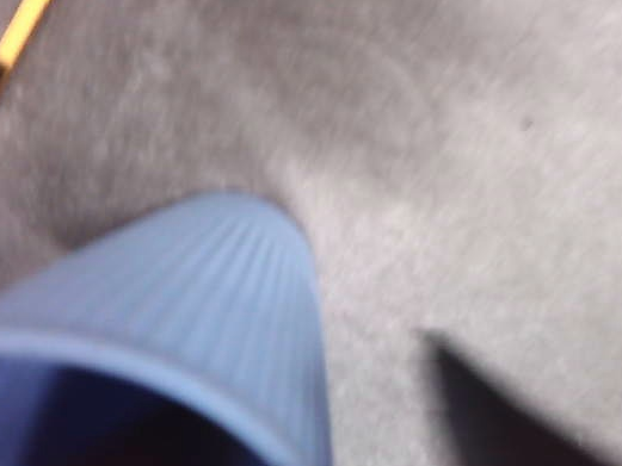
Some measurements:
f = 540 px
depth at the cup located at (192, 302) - 5.1 inches
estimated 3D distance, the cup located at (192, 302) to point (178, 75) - 2.8 inches
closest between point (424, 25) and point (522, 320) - point (424, 25)
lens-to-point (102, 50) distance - 6.4 inches
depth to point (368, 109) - 6.3 inches
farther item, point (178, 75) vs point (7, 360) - point (178, 75)
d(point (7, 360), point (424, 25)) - 5.4 inches
